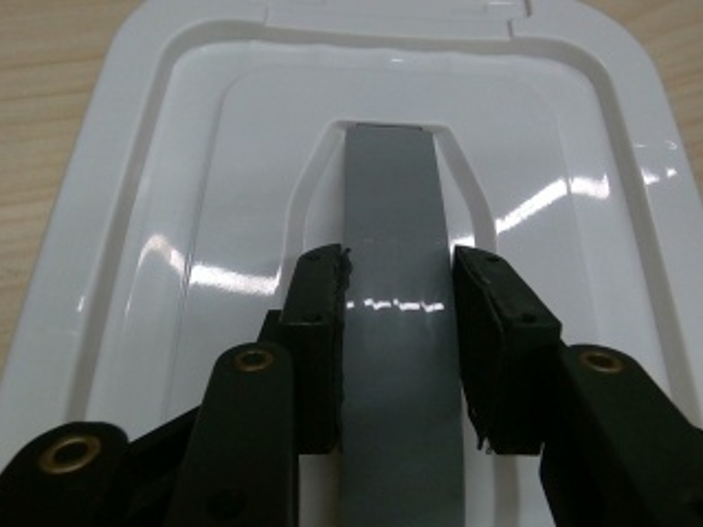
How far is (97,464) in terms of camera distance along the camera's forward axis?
0.178ft

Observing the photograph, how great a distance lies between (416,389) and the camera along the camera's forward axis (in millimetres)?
90

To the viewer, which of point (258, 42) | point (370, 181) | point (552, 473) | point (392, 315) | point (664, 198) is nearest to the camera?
point (552, 473)

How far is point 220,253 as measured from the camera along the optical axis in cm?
13.1

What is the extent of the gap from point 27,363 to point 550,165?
0.158 metres

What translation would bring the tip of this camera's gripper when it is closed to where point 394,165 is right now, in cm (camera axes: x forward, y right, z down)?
(1.4, 0.0, -3.4)

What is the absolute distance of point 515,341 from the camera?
7.3 centimetres

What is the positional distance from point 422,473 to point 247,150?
10.9 centimetres

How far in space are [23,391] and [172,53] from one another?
121 mm

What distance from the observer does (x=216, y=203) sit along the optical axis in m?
0.140

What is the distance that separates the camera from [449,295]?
10.1 cm

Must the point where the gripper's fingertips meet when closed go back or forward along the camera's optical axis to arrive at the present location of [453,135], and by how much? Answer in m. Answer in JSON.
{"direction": "forward", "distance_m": 0.047}

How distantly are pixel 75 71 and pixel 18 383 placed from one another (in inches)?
4.41

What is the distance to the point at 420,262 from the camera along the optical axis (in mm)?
105

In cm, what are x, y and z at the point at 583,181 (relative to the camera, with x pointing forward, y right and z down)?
(15.5, 7.6, -2.7)

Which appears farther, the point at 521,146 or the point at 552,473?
the point at 521,146

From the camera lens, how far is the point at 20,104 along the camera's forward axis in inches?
6.32

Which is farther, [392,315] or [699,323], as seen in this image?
[699,323]

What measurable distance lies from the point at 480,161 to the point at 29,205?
143mm

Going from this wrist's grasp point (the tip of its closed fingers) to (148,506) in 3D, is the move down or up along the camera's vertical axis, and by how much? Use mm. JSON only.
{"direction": "down", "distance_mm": 23}

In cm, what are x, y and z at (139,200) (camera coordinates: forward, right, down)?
(13.7, -6.1, -1.8)

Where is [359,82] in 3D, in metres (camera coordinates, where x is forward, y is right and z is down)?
(0.166, 0.003, -0.063)

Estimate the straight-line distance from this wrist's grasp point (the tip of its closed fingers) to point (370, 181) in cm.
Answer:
3.1

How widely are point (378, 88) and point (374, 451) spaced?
124mm

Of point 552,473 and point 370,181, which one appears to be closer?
point 552,473

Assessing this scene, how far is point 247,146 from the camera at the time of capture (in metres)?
0.151

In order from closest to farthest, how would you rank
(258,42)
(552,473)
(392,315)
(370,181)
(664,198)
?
(552,473) < (392,315) < (370,181) < (664,198) < (258,42)
